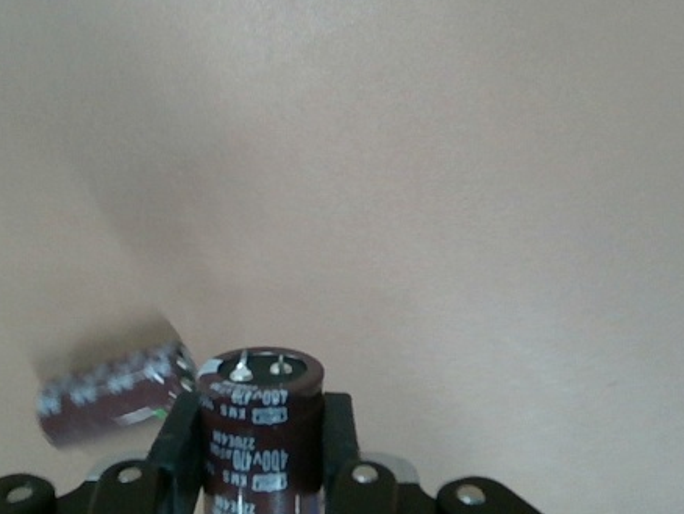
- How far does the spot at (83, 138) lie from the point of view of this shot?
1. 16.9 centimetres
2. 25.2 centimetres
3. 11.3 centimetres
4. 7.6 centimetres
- 2
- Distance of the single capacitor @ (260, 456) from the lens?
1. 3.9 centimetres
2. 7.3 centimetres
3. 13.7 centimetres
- 3
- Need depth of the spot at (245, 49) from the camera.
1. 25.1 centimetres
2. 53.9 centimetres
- 1
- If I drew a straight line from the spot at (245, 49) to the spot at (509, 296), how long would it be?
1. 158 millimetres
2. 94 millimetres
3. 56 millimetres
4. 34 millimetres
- 1
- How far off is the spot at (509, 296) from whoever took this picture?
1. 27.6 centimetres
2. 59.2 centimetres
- 1
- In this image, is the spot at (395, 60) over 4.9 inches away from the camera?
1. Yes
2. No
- 1
